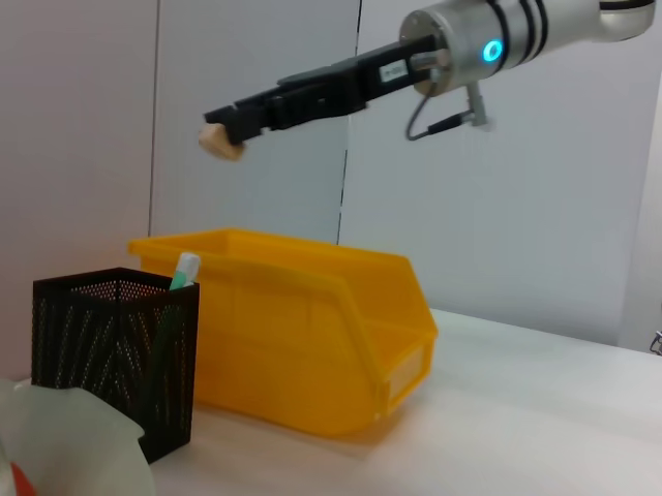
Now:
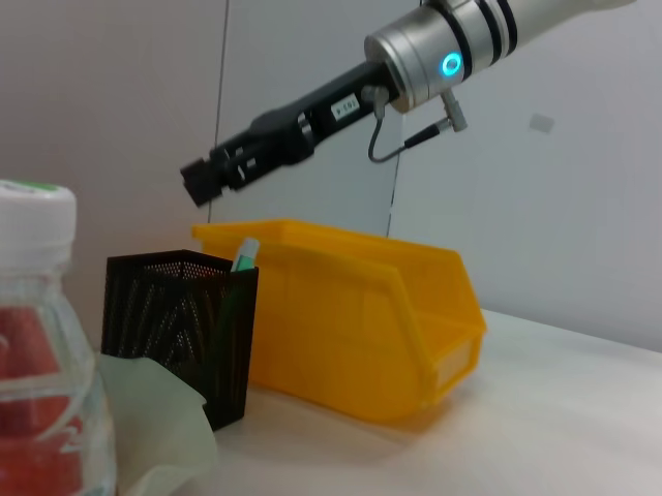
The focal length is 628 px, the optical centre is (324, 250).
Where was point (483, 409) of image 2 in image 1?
[438, 415]
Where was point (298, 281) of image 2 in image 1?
[243, 295]
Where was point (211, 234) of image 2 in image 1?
[149, 249]
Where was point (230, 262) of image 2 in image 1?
[169, 280]
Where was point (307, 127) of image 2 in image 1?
moved
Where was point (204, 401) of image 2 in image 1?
[141, 433]
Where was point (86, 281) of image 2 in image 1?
[16, 305]
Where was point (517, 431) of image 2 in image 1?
[472, 436]
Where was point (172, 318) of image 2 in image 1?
[105, 344]
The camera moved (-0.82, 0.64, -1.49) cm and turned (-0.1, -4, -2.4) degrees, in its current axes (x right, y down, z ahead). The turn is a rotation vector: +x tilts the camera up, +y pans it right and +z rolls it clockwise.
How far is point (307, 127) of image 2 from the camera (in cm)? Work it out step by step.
Same point in image 1: it moved, so can't triangulate
Depth ≈ 40.5 cm
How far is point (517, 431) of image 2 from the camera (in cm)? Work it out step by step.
Same point in image 1: (472, 436)
Lens distortion: small
Corrected for the turn = (472, 436) rotated by (0.1, 4, 2.4) degrees = (511, 445)
Shift in y = 445 − 431 = 14 px
Pixels from centre = 445 − 250 = 195 px
Depth = (focal length × move down − pixels from centre × move ahead) / shift = (628 × 0.64 − 195 × (-1.49)) / 14 = (401.92 − (-290.55)) / 14 = 692.47 / 14 = 49.5 cm
